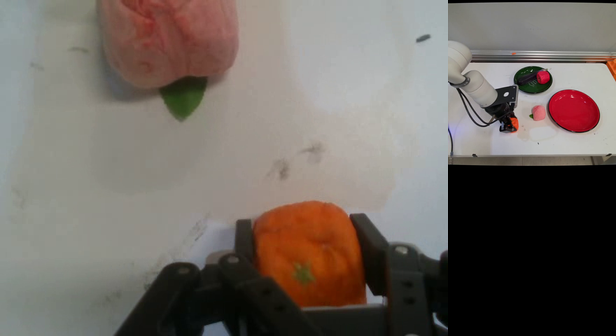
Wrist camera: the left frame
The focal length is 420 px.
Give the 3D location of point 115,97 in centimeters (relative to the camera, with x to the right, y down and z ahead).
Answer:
(-5.9, -3.8, 22.9)

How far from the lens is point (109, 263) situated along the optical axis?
0.725ft

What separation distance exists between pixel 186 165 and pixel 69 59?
8.7cm

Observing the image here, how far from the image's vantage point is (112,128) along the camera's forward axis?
22.7cm

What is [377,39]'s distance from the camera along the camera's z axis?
0.747 ft

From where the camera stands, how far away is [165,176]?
8.82 inches

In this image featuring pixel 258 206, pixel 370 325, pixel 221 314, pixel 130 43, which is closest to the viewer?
pixel 370 325

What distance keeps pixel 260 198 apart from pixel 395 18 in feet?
0.396

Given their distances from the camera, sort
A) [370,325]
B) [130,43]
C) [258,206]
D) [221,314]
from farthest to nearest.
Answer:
[258,206] > [130,43] > [221,314] > [370,325]

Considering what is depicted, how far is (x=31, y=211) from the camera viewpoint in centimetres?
22.6

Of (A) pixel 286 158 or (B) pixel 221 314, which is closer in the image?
(B) pixel 221 314

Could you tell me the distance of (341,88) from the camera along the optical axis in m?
0.226

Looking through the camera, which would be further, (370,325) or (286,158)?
(286,158)

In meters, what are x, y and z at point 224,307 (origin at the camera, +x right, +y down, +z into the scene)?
(0.000, 0.043, 0.131)

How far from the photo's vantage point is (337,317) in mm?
108

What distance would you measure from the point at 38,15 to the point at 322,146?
0.561 feet

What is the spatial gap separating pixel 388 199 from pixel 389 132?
0.035 meters

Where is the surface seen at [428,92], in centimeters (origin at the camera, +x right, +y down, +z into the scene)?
(10.7, -3.9, 22.4)

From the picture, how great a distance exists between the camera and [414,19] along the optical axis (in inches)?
8.98

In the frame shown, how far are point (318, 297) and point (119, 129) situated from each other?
0.135 metres

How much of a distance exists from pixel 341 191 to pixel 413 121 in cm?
5.2

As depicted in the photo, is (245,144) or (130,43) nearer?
(130,43)

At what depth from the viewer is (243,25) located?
23.0cm
